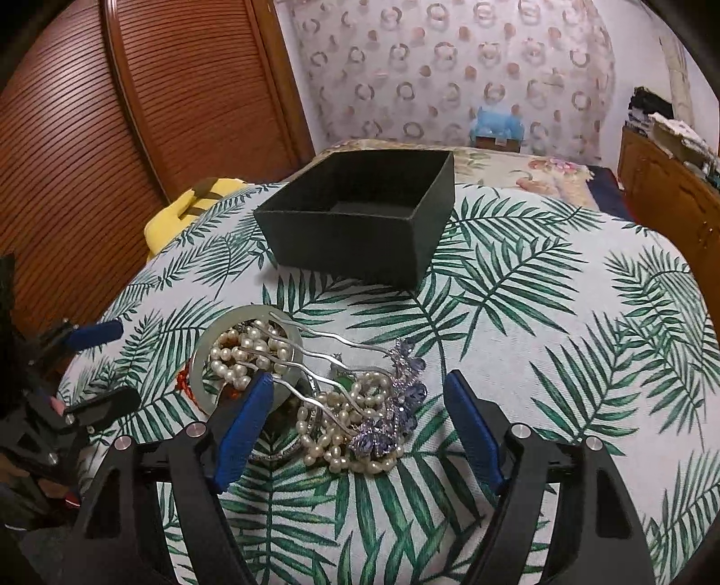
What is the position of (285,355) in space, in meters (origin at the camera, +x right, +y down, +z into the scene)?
(-0.038, 0.027, 0.139)

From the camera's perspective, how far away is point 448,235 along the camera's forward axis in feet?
0.709

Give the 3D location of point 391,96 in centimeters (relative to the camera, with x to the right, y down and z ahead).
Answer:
(23.8, -149.2, 158.8)

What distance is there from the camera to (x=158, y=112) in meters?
0.567

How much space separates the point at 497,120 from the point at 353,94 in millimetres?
1062

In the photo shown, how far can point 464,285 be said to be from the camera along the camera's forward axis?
177 mm

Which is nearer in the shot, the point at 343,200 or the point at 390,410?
the point at 390,410

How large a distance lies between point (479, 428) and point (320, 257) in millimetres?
159

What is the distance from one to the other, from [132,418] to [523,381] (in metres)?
0.273

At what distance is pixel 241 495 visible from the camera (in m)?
0.110

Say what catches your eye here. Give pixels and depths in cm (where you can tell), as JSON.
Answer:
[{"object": "silver hair comb", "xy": [324, 356]}, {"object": "black box", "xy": [360, 216], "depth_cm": 15.3}, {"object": "palm-leaf cloth", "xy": [540, 315], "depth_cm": 14.6}]

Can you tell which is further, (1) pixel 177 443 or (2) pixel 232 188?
(2) pixel 232 188

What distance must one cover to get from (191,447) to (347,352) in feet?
0.357

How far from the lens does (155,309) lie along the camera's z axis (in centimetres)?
24.2

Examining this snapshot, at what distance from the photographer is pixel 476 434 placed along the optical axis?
0.247ft

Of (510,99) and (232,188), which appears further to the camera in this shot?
(510,99)

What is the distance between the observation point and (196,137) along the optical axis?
74.6cm

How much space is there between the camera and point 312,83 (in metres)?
1.669
